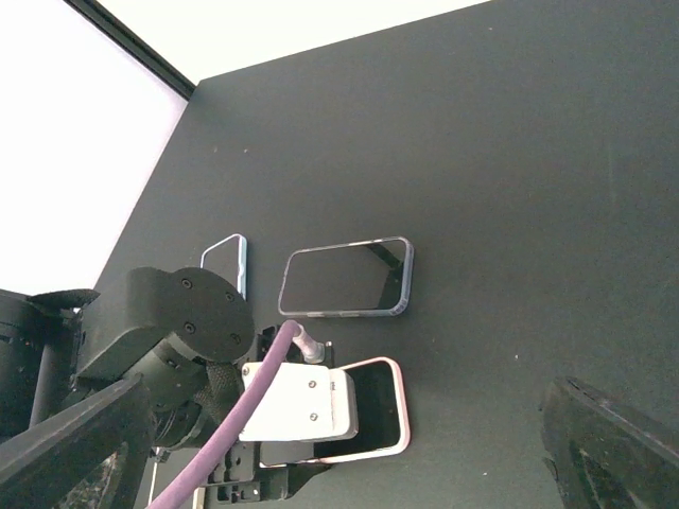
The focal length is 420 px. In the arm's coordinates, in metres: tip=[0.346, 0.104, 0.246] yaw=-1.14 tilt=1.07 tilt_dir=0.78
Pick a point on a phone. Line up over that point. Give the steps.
Phone: pixel (357, 278)
Going straight down, the gripper lands at: (538, 457)
Offset right in the picture ≈ -0.128 m
Offset up in the picture ≈ 0.160 m
Picture right, in the arm's axes = (cos(yaw), sin(yaw)) = (cos(-1.14), sin(-1.14)) = (0.418, -0.909)
Picture up, in the arm's axes = (-sin(yaw), cos(yaw)) = (0.909, 0.418)
Move = offset right × picture right + offset up × picture up = -0.128 × (0.418, -0.909) + 0.160 × (0.909, 0.418) = (0.092, 0.183) m
Target = tip + move = (0.346, 0.104) + (0.092, 0.183) = (0.438, 0.287) m
Distance to move = √(0.092² + 0.183²) = 0.205 m
Lined up to begin with (within 0.02 m)? 0.205 ≥ 0.02, so no
